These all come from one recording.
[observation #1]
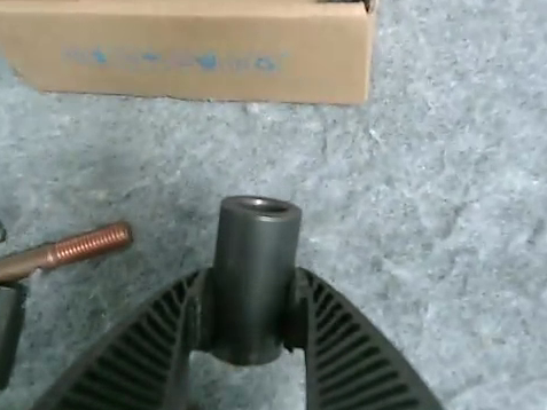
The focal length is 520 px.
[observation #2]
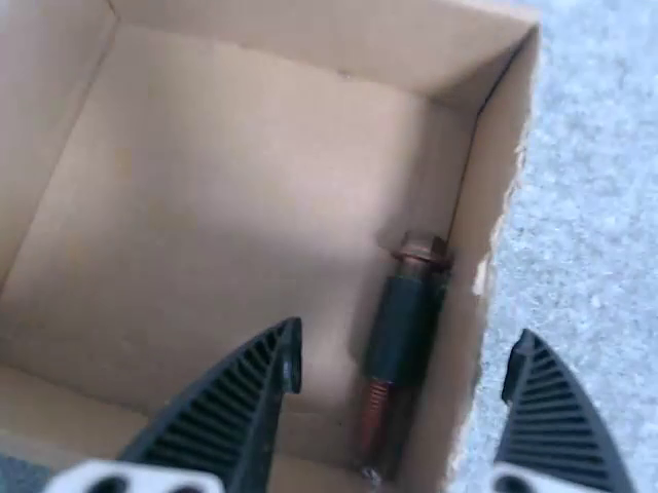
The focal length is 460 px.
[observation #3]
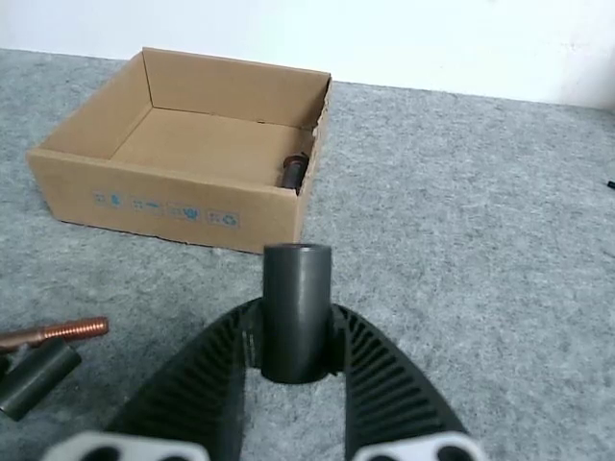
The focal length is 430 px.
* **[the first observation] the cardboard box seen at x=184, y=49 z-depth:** 8 inches
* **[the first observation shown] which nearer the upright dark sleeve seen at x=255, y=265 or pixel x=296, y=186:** The upright dark sleeve seen at x=255, y=265
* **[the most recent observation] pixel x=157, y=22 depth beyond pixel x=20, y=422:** 9 inches
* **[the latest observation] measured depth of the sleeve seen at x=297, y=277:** 5 inches
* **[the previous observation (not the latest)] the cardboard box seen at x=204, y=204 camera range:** 7 inches
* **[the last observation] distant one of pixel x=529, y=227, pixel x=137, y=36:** Pixel x=137, y=36
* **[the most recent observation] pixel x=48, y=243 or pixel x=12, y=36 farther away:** Pixel x=12, y=36
